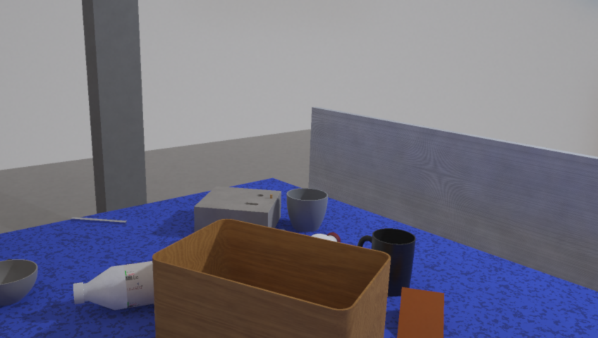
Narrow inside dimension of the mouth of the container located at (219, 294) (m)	0.170
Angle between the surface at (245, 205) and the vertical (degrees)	87
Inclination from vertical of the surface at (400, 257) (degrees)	1
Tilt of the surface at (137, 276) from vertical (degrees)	49
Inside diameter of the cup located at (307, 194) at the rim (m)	0.085
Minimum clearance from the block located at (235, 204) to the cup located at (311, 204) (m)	0.021
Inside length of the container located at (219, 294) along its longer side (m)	0.271
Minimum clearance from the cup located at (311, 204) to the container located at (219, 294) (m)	0.281
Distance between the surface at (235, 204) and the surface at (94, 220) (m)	0.315
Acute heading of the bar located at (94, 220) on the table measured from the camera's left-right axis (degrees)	6
